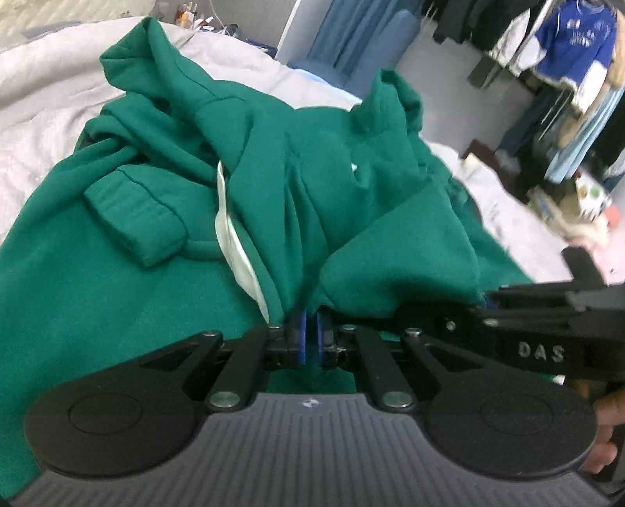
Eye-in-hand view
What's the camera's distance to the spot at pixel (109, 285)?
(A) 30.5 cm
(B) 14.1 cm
B
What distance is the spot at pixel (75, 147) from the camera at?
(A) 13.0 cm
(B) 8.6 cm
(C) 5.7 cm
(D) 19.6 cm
D
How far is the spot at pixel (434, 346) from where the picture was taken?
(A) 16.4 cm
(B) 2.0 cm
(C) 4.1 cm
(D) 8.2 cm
D
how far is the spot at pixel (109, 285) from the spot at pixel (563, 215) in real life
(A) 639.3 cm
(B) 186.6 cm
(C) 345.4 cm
B
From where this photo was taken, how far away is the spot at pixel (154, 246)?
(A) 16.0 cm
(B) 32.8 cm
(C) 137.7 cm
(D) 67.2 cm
A
